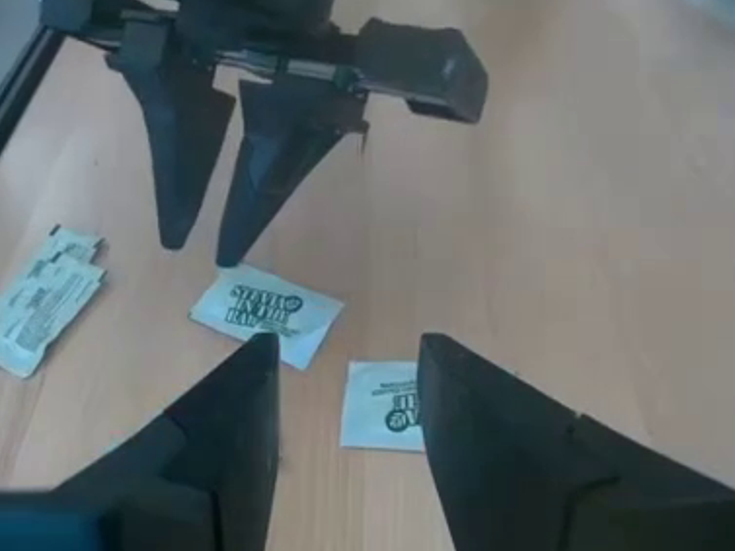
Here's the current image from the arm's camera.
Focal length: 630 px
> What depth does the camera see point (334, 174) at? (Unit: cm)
about 32.2 cm
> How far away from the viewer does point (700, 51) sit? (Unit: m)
about 0.345 m
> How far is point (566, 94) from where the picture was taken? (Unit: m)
about 0.337 m
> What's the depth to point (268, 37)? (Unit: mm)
about 221 mm
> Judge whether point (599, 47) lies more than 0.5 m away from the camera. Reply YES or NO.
NO
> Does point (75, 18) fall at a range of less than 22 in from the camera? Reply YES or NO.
YES
